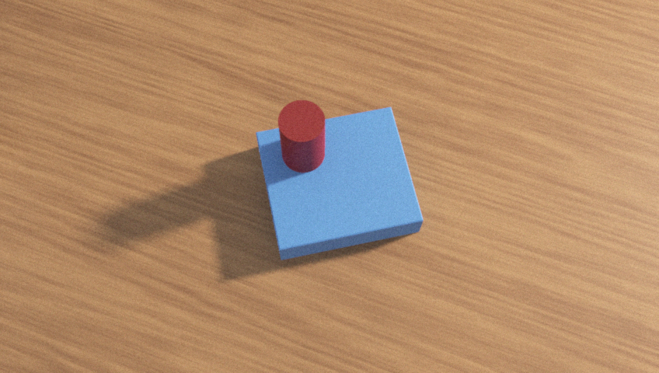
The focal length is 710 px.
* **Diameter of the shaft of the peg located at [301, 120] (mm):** 21mm
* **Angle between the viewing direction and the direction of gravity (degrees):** 23°
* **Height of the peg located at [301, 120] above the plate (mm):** 33mm
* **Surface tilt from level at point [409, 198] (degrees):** 0°
